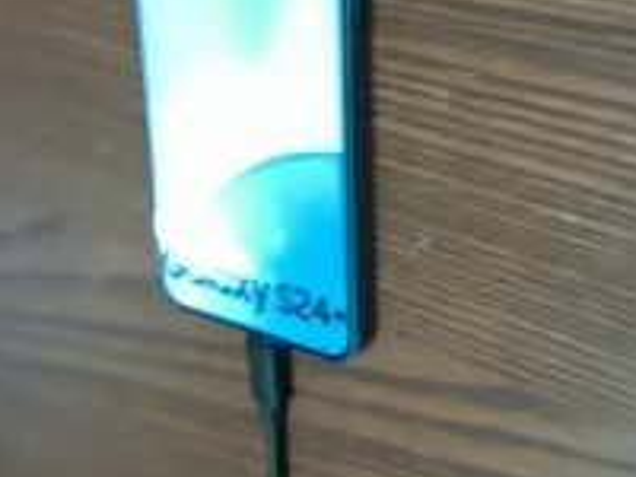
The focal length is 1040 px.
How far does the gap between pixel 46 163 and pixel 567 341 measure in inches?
7.50

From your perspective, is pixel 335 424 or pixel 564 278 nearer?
pixel 564 278

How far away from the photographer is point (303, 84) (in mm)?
257

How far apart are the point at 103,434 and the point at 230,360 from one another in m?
0.077

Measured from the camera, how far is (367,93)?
255mm

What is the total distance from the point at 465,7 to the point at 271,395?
0.130m

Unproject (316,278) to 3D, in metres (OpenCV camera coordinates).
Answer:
(0.001, 0.010, 0.271)

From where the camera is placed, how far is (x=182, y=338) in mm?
330

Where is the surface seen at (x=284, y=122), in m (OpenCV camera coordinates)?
(-0.007, -0.029, 0.264)

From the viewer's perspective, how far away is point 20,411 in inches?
15.95

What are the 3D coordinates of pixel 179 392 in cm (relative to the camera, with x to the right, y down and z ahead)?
(-4.1, 4.8, 33.8)

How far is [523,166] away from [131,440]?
0.619 ft

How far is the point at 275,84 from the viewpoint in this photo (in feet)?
0.861

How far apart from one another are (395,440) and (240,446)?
63 mm

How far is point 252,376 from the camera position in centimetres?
30.8

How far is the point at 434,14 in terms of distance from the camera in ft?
0.772

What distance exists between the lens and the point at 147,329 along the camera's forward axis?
13.40 inches

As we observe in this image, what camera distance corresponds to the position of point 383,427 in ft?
0.925
